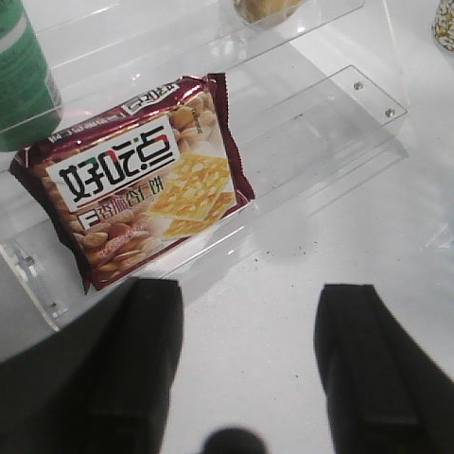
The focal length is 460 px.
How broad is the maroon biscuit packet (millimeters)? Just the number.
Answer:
133
